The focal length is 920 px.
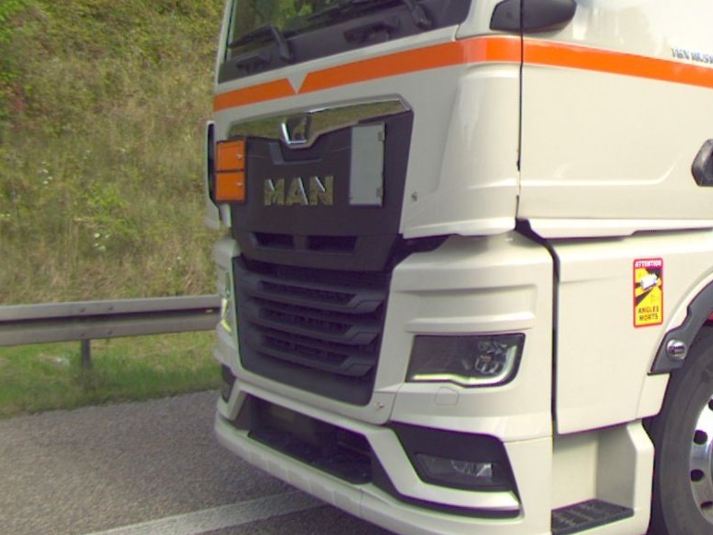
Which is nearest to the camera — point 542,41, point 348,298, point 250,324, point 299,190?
point 542,41

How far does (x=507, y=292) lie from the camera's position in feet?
10.2

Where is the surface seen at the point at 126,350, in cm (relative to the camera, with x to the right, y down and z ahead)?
(-245, 85, 1057)

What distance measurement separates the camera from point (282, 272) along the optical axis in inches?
179

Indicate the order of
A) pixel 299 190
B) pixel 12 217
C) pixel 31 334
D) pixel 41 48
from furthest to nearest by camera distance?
pixel 41 48 > pixel 12 217 > pixel 31 334 > pixel 299 190

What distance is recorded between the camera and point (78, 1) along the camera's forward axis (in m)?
17.8

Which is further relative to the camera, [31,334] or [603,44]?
[31,334]

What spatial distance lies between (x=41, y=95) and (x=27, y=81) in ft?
0.99

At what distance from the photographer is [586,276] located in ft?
10.5

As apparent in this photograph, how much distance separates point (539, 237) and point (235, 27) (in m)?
2.42

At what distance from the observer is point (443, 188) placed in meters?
3.19

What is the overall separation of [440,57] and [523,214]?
2.05 feet

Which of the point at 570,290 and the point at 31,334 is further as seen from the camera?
the point at 31,334

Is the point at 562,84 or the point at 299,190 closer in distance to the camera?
the point at 562,84

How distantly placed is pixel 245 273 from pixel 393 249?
1319mm

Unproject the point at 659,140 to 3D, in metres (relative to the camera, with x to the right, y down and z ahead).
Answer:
(1.16, -0.46, 3.38)

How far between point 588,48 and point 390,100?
2.50 feet

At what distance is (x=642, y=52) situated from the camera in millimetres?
3286

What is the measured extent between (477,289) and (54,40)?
1511cm

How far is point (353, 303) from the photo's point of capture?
3.74m

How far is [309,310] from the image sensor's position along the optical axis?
13.1ft

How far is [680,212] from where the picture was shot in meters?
3.46

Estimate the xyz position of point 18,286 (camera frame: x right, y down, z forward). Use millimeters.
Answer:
(-3798, 197, 11197)
